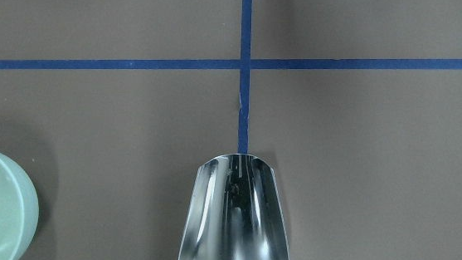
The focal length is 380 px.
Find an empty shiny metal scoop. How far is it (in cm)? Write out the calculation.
Pixel: (233, 244)
Opposite edges: (183, 234), (285, 234)
Size in pixels = 285 - 183 = 102 px
Actual size ~ 9.2 cm
Depth = focal length * actual size / size in pixels = 380 * 9.2 / 102 = 34.3 cm
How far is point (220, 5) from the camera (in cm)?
39.0
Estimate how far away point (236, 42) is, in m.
0.39
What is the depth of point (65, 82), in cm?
40.1
